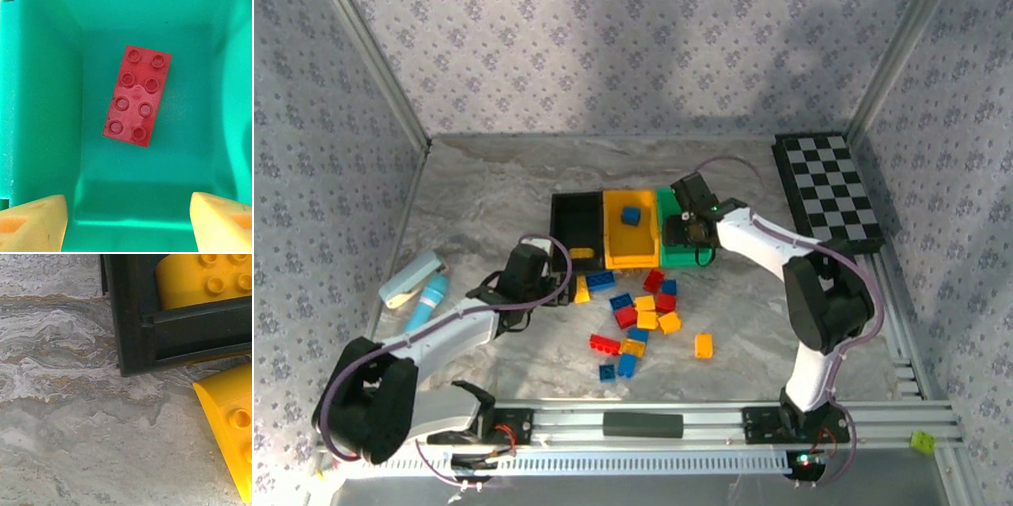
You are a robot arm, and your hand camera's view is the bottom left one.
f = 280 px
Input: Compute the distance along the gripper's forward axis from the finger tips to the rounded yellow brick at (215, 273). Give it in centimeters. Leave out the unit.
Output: 7.9
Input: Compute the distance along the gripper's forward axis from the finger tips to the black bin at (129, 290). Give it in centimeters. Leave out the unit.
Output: 3.3
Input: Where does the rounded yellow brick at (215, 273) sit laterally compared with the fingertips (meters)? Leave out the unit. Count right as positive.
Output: +0.044
